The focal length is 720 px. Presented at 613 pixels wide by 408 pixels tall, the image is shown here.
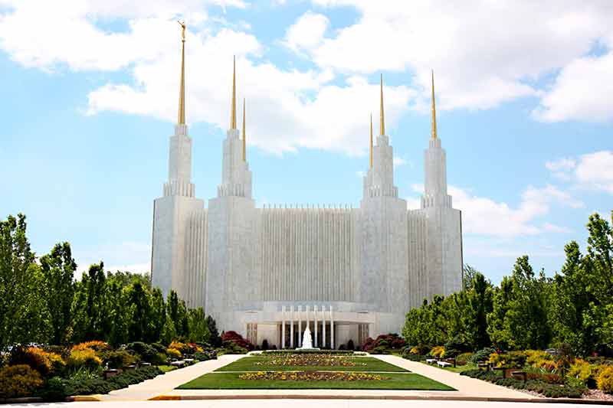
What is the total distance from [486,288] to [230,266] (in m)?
34.6

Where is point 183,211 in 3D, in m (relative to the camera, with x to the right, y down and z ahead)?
(-11.15, 0.69, 65.12)

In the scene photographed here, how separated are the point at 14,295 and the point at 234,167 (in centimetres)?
4651

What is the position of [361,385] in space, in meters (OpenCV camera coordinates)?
(1.43, 4.75, 18.78)

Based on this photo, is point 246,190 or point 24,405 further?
point 246,190

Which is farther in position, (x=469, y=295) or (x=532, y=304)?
(x=469, y=295)

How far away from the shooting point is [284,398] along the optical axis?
628 inches

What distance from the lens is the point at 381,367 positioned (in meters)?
27.7

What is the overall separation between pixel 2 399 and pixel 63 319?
565cm

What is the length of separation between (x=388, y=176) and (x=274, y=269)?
44.1 ft

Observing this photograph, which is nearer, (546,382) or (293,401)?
(293,401)

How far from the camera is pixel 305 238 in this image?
217 ft

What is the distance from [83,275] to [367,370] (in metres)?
10.3

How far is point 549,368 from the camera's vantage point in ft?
66.0

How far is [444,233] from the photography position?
216 ft

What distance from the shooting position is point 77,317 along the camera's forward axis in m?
22.0

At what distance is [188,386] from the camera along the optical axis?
730 inches

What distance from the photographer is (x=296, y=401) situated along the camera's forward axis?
1533 centimetres

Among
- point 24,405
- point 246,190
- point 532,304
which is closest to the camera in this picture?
point 24,405

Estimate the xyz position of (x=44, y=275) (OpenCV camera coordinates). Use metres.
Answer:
(-7.55, 2.08, 20.72)

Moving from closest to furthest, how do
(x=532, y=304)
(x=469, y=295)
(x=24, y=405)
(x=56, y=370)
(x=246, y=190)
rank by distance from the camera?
1. (x=24, y=405)
2. (x=56, y=370)
3. (x=532, y=304)
4. (x=469, y=295)
5. (x=246, y=190)

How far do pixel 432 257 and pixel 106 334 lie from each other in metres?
45.8

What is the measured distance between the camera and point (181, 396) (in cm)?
1620
